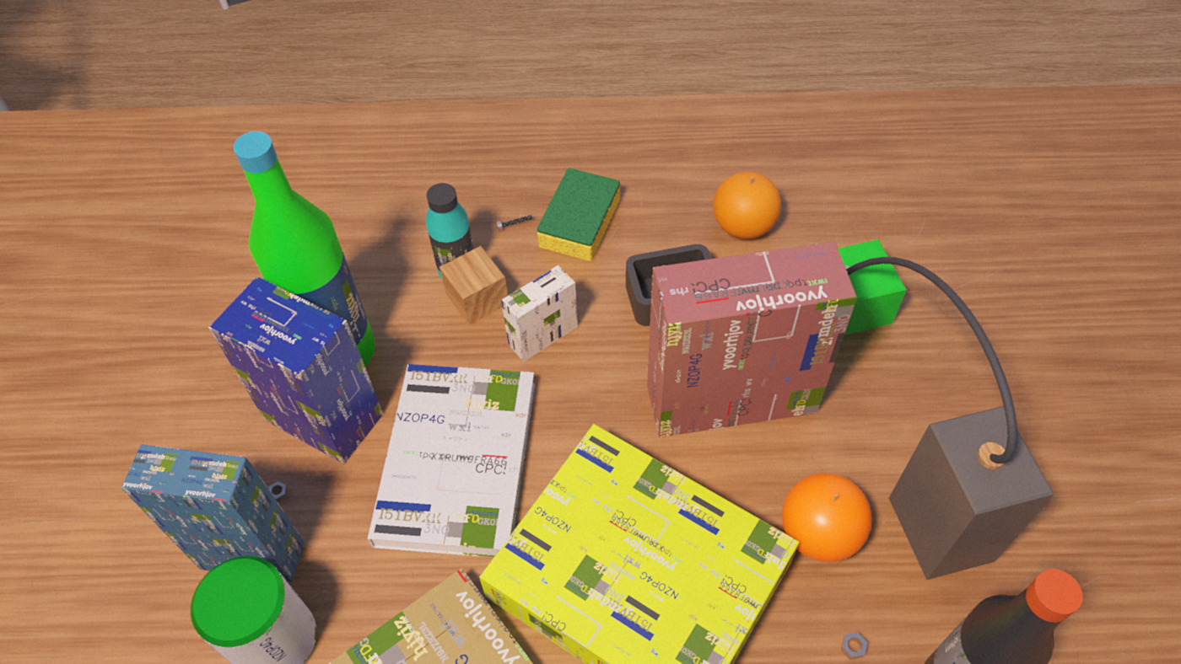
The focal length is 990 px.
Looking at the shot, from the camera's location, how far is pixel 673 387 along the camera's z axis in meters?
0.897

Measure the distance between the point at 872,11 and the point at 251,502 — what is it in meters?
2.084

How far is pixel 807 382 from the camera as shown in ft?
3.058

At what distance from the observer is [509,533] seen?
0.899 meters

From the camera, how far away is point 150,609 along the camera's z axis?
0.889 meters

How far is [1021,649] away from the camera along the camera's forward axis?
691mm

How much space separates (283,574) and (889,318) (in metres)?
0.649

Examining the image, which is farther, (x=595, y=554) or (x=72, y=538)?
(x=72, y=538)

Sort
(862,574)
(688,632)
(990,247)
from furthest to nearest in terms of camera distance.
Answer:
(990,247)
(862,574)
(688,632)

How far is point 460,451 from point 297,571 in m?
0.183

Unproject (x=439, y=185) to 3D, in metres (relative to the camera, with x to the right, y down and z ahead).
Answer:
(-0.154, -0.148, 1.002)

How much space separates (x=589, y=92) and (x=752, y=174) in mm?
1253

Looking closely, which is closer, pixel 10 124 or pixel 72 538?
pixel 72 538

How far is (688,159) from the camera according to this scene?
3.885ft

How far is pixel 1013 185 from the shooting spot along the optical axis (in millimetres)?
1151

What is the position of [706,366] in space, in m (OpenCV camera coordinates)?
(0.103, 0.031, 0.877)

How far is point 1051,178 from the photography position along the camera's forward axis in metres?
1.156
